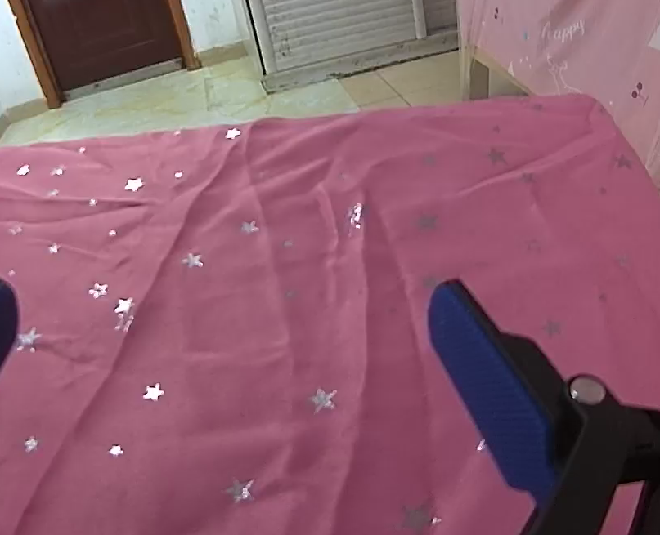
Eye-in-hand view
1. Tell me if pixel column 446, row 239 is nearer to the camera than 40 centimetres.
Yep
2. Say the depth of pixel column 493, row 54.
Roughly 144.9 centimetres
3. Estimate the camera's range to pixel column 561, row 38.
Roughly 112.7 centimetres
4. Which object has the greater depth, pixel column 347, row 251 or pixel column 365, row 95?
Pixel column 365, row 95
